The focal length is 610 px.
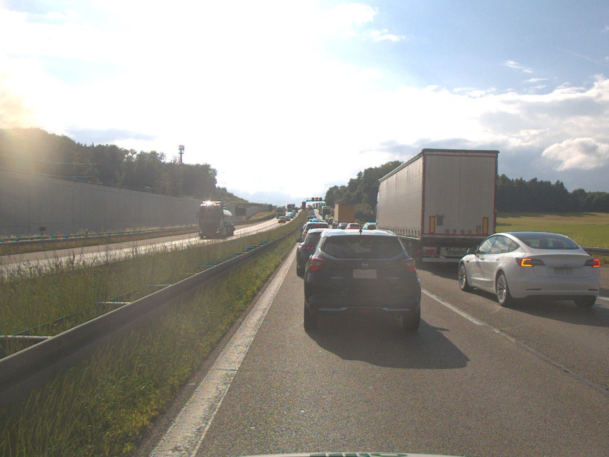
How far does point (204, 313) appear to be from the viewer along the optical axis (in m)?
8.59

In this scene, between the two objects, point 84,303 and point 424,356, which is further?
point 424,356

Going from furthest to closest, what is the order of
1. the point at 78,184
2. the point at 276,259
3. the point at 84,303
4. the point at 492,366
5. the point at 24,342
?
the point at 78,184 > the point at 276,259 > the point at 492,366 > the point at 84,303 > the point at 24,342

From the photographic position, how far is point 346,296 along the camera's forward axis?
8.53 metres

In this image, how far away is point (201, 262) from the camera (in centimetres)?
1102

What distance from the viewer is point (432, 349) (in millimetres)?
7592

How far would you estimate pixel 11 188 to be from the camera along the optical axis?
169 ft

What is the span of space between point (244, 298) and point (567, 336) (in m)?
6.22

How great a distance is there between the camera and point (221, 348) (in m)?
7.72

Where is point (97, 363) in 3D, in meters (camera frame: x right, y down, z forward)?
(-1.74, 1.08, 5.26)

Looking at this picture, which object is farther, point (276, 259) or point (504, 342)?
point (276, 259)

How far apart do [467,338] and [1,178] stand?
49.5m

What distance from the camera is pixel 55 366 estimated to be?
4.38 metres

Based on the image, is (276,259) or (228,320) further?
(276,259)

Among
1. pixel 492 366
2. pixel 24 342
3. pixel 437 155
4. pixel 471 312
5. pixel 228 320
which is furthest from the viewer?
pixel 437 155

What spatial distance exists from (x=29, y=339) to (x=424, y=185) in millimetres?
17107

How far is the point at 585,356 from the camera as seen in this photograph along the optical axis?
286 inches

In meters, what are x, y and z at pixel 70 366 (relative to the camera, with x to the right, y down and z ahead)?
(-1.76, 0.99, 4.69)

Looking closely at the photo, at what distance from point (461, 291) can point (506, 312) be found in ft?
11.7

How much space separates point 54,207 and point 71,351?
59.6 m

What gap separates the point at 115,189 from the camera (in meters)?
78.0

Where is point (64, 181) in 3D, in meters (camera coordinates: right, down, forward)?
(-23.99, -4.43, 62.26)

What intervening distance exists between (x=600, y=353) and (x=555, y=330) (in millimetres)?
1525
